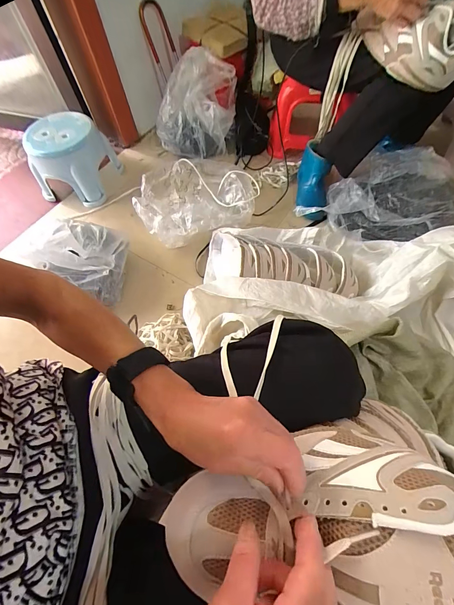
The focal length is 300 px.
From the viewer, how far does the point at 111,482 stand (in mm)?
346

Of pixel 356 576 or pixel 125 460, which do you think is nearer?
pixel 356 576

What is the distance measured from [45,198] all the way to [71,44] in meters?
0.520

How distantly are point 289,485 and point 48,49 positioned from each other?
4.595 feet

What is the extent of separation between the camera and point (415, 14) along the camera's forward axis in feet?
2.009

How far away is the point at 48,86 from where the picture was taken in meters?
1.151

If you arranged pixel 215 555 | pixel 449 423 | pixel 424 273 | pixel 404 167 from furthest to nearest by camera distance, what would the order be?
pixel 404 167, pixel 424 273, pixel 449 423, pixel 215 555

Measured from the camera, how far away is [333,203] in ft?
3.106

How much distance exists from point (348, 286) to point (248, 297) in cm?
30.0

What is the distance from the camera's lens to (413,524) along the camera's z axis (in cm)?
18.3

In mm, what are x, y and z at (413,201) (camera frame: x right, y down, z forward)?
(557, -302, 891)

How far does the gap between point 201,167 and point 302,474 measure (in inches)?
42.43

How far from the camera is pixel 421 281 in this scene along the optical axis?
0.666 meters

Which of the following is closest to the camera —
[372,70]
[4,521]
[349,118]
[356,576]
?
[356,576]

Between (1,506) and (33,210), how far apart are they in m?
1.182

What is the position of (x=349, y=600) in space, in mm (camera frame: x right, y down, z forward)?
(78, 189, 189)

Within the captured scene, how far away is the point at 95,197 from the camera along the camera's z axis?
3.580ft

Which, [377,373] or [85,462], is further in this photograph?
[377,373]

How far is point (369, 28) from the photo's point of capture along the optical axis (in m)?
0.703

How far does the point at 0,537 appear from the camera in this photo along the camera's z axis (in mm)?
249

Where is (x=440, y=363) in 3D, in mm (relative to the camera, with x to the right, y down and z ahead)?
(393, 112, 550)

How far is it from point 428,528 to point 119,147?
1.447 m

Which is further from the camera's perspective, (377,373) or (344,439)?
(377,373)
